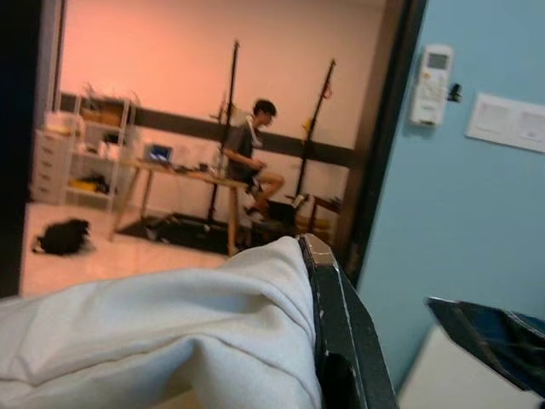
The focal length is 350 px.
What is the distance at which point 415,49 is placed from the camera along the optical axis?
2.753ft

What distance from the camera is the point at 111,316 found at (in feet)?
0.24

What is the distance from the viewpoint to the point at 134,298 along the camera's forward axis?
75 mm

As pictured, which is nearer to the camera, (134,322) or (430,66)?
(134,322)

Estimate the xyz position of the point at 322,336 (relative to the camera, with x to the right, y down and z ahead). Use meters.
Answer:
(0.009, 0.027, 0.070)

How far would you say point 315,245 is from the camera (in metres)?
0.10

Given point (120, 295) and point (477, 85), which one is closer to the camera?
point (120, 295)

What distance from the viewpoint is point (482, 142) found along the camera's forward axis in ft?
2.71

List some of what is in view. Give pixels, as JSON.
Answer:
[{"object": "white cloth", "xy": [171, 333]}, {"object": "person", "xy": [249, 158]}]

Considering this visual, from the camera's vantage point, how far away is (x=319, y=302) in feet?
0.25

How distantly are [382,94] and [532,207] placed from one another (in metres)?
0.46

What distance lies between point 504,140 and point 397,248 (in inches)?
14.29

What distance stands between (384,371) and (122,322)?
0.176ft

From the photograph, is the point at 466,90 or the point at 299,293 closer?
the point at 299,293

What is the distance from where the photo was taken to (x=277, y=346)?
65mm

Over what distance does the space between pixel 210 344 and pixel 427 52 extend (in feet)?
3.05

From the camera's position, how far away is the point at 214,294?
7.4 centimetres

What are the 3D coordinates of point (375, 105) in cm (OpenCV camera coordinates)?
(27.3, -26.7, 94.6)
